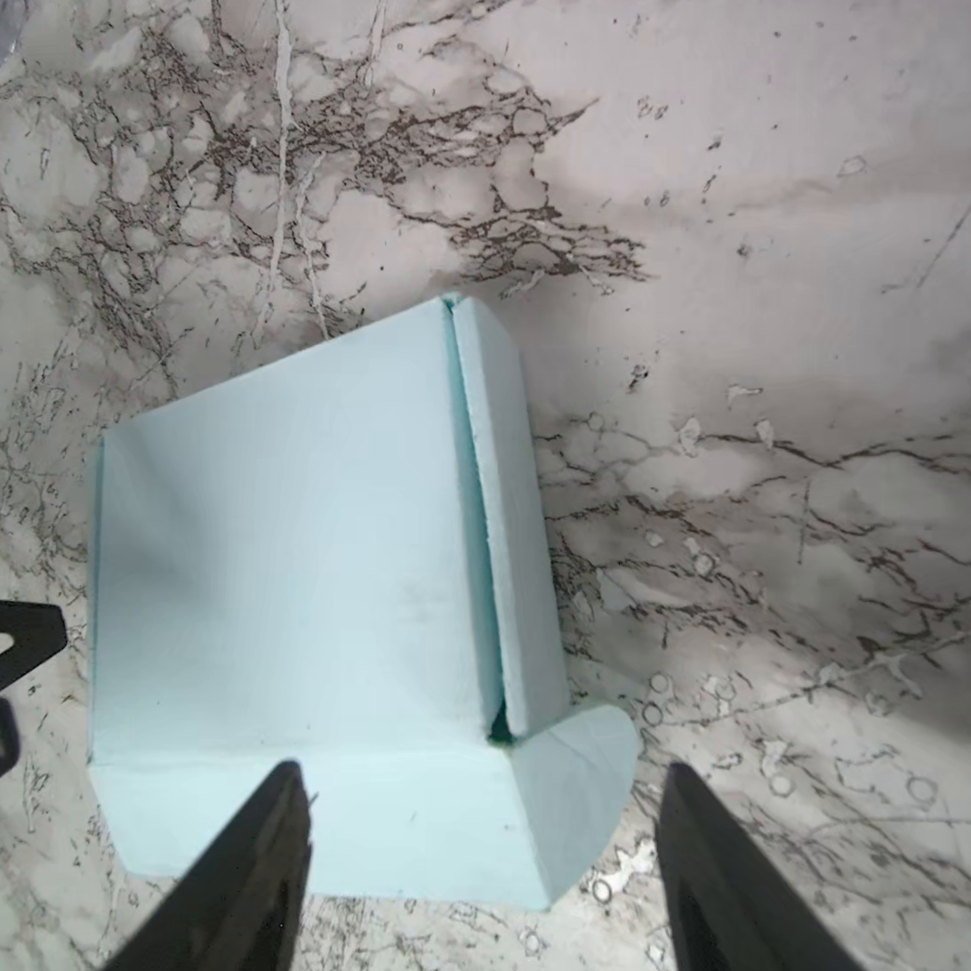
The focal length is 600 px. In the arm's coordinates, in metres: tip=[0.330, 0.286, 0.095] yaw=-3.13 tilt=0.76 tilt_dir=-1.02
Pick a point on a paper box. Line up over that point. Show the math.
Paper box: pixel (325, 611)
Where the gripper would land: (565, 731)
Gap right in the picture: about -0.062 m
Gap up in the picture: about 0.023 m
Picture right, in the arm's axes = (cos(yaw), sin(yaw)) = (cos(-3.13), sin(-3.13)) = (-1.000, -0.012)
Picture up, in the arm's axes = (-sin(yaw), cos(yaw)) = (0.012, -1.000)
Move = gap right * picture right + gap up * picture up = -0.062 * (-1.000, -0.012) + 0.023 * (0.012, -1.000) = (0.062, -0.022) m
Target = tip + move = (0.330, 0.286) + (0.062, -0.022) = (0.392, 0.264) m
Distance to move = sqrt(0.062^2 + (-0.022)^2) = 0.066 m
Lined up before moving (within 0.02 m)? 0.066 >= 0.02, so no
